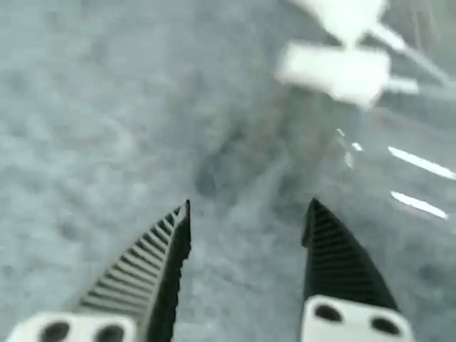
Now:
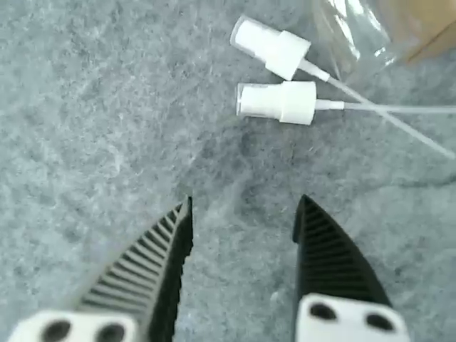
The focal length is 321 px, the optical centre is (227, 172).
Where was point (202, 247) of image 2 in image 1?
[226, 249]
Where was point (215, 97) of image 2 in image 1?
[248, 65]
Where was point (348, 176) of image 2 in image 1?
[411, 169]
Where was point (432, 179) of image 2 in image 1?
out of view
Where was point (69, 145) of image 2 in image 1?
[65, 121]
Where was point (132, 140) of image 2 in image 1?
[143, 116]
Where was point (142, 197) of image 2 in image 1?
[153, 186]
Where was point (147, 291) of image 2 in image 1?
on the gripper
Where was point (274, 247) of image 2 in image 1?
hidden
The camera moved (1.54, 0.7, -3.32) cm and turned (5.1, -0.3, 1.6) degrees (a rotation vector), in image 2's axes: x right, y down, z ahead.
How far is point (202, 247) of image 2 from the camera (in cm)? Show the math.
In image 1: (226, 249)
Lens distortion: small
Without the rotation = (226, 249) rotated by (-5.1, 0.3, -1.6) degrees = (230, 280)
Shift in y = 280 - 247 = 33 px
Pixels from centre = 280 - 172 = 108 px
Depth = (focal length × move down - pixels from centre × move ahead) / shift = (321 × 0.7 - 108 × (-3.32)) / 33 = (224.7 - (-358.56)) / 33 = 583.26 / 33 = 17.7 cm
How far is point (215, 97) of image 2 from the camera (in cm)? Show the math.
In image 1: (248, 65)
Lens distortion: small
Without the rotation = (248, 65) rotated by (-5.1, 0.3, -1.6) degrees = (247, 95)
Shift in x = 247 - 215 = 32 px
Pixels from centre = 247 - 227 = 20 px
Depth = (focal length × move right - pixels from centre × move ahead) / shift = (321 × 1.54 - 20 × (-3.32)) / 32 = (494.34 - (-66.4)) / 32 = 560.74 / 32 = 17.5 cm
